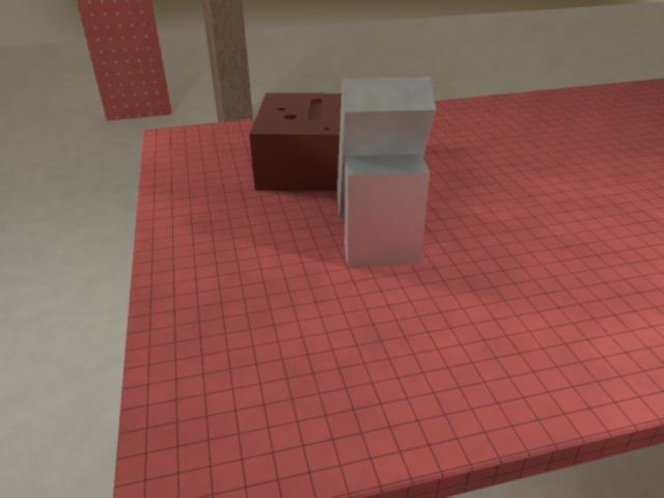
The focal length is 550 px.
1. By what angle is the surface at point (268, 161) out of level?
90 deg
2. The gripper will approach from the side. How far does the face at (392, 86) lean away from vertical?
62 deg
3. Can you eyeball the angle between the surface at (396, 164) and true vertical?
90 deg
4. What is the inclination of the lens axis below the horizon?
35 deg
